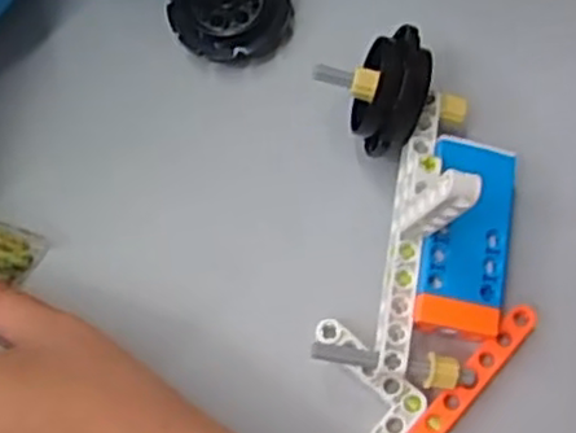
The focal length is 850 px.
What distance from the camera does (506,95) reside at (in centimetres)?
34.2

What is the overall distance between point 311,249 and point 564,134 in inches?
4.45

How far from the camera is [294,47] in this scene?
1.174 feet

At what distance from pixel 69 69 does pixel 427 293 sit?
0.585 feet

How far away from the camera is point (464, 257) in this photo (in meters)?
0.302

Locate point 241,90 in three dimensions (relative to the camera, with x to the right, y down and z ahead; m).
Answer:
(-0.019, -0.052, 0.357)

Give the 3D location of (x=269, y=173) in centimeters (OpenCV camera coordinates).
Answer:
(-0.7, -1.7, 34.6)

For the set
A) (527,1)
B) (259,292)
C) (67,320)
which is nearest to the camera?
(67,320)

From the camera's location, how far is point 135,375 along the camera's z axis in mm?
268

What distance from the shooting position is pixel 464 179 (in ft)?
0.855

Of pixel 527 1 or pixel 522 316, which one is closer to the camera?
pixel 522 316

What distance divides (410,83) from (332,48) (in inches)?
2.58

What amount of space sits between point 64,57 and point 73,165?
0.048m

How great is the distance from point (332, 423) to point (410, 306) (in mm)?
52

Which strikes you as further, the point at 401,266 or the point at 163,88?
the point at 163,88

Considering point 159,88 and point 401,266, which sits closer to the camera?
point 401,266

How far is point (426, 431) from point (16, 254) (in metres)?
0.169

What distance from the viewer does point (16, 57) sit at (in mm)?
366

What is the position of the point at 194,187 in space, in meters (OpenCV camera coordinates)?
(-0.037, -0.012, 0.347)

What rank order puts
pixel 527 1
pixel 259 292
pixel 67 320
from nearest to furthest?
1. pixel 67 320
2. pixel 259 292
3. pixel 527 1

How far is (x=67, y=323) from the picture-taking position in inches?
11.29

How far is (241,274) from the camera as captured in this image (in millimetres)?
331

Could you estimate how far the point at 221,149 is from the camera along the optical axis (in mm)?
351
